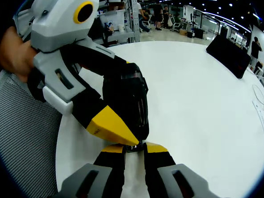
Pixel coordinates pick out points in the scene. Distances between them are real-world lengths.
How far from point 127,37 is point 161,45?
0.56 metres

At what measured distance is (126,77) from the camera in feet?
0.29

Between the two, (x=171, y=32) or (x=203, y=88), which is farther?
(x=171, y=32)

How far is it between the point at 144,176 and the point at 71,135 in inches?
5.41

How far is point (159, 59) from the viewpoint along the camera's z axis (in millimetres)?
266

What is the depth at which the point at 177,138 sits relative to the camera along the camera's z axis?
0.395 feet

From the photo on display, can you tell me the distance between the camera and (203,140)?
109mm

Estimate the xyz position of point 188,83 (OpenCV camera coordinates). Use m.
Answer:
(0.131, -0.035, 0.189)

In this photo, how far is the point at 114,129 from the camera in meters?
0.07

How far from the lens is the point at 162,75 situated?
0.700 feet

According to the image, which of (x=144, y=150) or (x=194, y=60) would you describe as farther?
(x=194, y=60)

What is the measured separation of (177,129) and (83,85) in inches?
5.45

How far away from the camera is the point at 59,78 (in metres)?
0.06

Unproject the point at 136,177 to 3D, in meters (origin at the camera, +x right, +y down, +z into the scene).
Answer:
(0.005, 0.103, 0.092)

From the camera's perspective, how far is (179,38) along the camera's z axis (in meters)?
2.60

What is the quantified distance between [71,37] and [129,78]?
87 mm

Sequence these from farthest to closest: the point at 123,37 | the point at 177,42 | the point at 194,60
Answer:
the point at 123,37 → the point at 177,42 → the point at 194,60
